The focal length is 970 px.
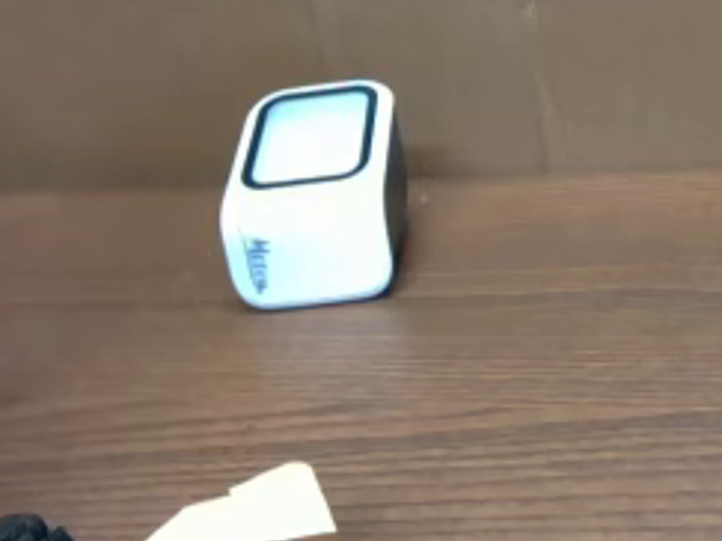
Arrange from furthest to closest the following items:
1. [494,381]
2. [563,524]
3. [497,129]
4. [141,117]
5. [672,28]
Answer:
[141,117] → [497,129] → [672,28] → [494,381] → [563,524]

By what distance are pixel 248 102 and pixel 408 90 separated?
0.401 feet

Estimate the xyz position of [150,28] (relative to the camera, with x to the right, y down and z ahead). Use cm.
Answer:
(-14.2, -17.0, 71.1)

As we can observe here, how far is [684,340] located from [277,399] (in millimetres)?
193

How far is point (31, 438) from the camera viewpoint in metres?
0.498

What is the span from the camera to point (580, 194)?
60.0 centimetres

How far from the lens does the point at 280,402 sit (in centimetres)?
47.1

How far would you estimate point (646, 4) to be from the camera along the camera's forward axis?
56.0 cm

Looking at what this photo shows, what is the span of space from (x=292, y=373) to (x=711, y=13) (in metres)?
0.320

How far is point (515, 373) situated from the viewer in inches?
17.54

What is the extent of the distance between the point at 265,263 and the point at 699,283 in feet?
0.756

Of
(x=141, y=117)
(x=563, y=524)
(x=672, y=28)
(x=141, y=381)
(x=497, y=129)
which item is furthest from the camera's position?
(x=141, y=117)

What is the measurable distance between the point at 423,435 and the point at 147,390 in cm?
15.7

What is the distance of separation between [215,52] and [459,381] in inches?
13.83

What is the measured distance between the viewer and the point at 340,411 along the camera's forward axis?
1.490ft

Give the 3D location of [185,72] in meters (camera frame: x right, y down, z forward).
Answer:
(-0.119, -0.141, 0.717)

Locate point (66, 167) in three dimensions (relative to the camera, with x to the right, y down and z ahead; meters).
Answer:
(-0.219, -0.080, 0.801)

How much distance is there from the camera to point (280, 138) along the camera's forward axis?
56.8cm

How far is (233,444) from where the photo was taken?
0.452 meters

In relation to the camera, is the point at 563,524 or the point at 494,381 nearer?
the point at 563,524

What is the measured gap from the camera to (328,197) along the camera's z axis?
52.3cm

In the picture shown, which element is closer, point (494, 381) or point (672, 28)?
point (494, 381)

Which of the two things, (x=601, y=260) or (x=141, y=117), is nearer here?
(x=601, y=260)
